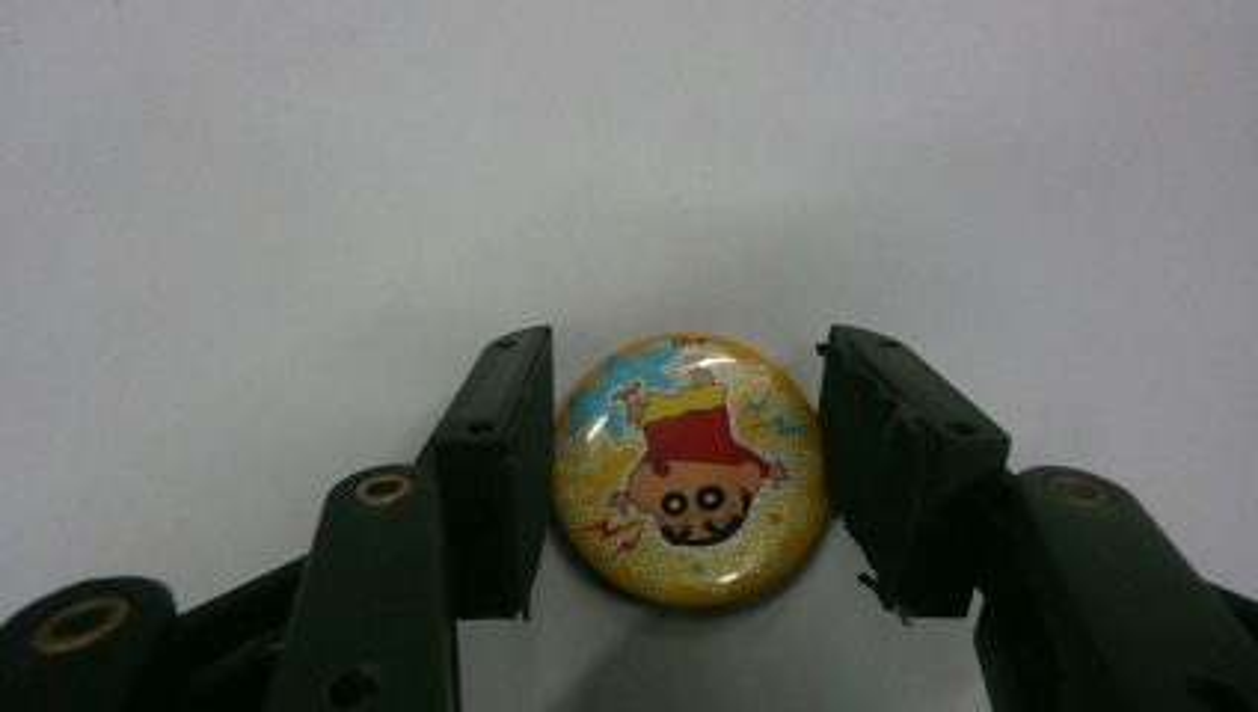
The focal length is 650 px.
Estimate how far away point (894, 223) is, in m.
0.127
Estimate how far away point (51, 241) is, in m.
0.137
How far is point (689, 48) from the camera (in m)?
0.147
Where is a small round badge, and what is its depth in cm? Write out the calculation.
Location: (686, 437)
Edge pixels: (689, 333), (689, 606)
Span in the image = 606 − 333 = 273 px
True span ≈ 3.9 cm
Distance from the camera = focal length × true span / span in the image = 650 × 3.9 / 273 = 9.3 cm
